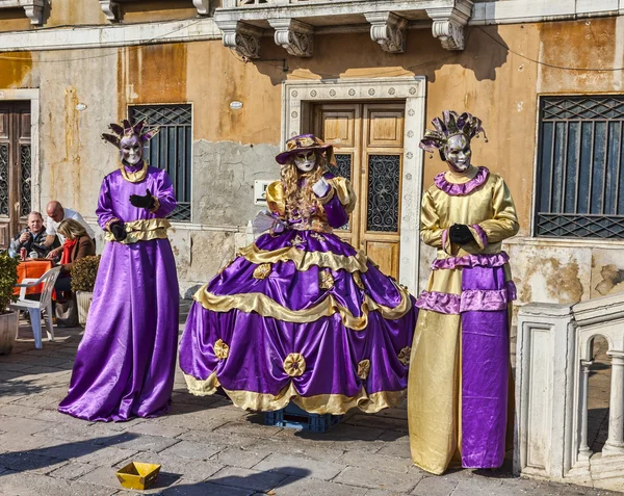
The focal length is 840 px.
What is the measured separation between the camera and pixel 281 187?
5.95 m

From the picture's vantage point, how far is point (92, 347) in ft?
19.7

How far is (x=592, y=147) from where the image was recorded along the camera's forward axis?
9078 mm

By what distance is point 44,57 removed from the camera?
12.1 meters

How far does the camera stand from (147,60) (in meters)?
11.3

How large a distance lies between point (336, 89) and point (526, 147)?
2.39 meters

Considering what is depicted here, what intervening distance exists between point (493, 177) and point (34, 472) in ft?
10.3

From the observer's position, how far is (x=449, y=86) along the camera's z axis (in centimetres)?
959

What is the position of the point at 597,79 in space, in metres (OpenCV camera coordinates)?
(2.99, -1.77, 8.84)

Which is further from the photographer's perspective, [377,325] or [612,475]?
[377,325]

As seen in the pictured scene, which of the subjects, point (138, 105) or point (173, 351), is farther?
point (138, 105)

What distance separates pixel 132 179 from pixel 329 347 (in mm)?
1972

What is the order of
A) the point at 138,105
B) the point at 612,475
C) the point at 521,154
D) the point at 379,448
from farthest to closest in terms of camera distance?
the point at 138,105, the point at 521,154, the point at 379,448, the point at 612,475

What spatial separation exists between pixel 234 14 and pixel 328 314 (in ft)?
19.1

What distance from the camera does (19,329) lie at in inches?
362

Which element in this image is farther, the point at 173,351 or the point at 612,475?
the point at 173,351

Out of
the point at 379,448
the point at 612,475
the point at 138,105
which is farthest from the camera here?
the point at 138,105

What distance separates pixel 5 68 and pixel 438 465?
32.6 feet

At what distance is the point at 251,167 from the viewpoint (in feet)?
35.4

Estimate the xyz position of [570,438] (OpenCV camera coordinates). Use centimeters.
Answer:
(141, 104, 460)

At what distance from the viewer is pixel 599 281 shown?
8867mm

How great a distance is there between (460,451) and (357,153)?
19.1ft

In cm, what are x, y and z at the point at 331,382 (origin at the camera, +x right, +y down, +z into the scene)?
(12, 84, 529)
